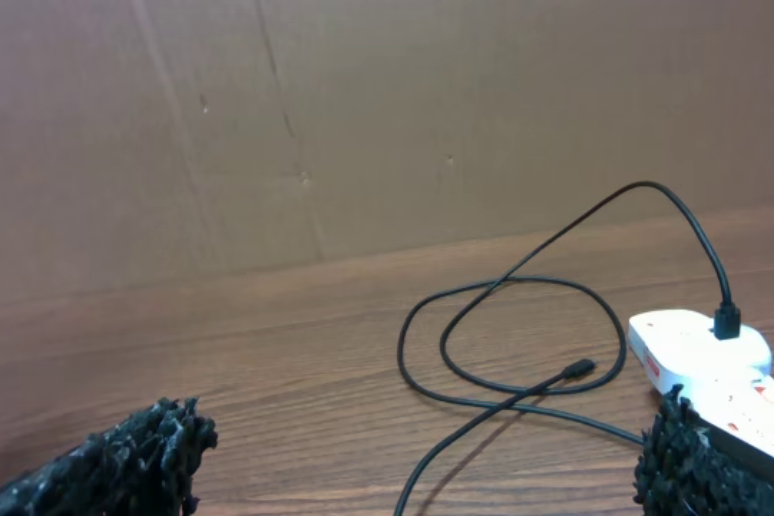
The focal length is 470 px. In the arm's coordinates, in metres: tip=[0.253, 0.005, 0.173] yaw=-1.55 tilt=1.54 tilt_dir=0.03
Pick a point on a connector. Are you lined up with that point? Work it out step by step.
Connector: pixel (727, 316)
Going straight down, the gripper lands: below the image
Gap right in the image ≈ 0.167 m
Gap up in the image ≈ 0.169 m
Image right, in the arm's axes = (cos(yaw), sin(yaw)) = (cos(-1.55), sin(-1.55)) = (0.021, -1.000)
Image up, in the arm's axes = (-sin(yaw), cos(yaw)) = (1.000, 0.021)
Move = gap right × image right + gap up × image up = 0.167 × (0.021, -1.000) + 0.169 × (1.000, 0.021) = (0.173, -0.163) m
Goal = tip + move = (0.253, 0.005) + (0.173, -0.163) = (0.426, -0.158) m
Distance to move = √(0.173² + (-0.163)²) = 0.238 m
Lined up (within 0.02 m)? 0.238 ≥ 0.02, so no
